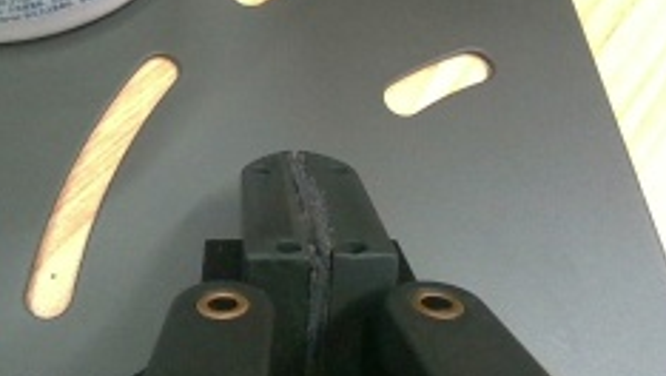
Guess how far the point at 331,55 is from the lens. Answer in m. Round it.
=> Maybe 0.13 m.
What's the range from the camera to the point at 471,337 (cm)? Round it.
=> I'd say 7 cm.
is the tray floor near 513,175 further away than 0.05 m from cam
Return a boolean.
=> True
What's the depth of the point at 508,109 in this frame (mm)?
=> It's 131 mm away.
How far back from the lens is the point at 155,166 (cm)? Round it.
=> The point at 155,166 sits about 11 cm away.
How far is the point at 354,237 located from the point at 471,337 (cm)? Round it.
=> Around 2 cm.
